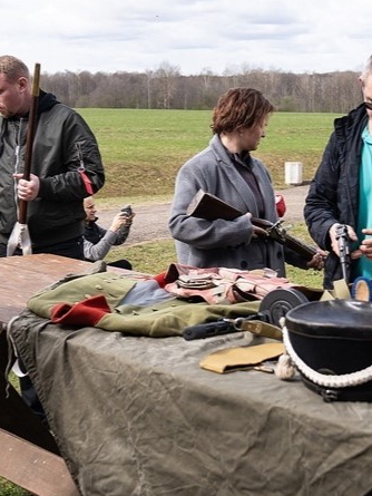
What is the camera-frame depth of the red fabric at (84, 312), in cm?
282.4
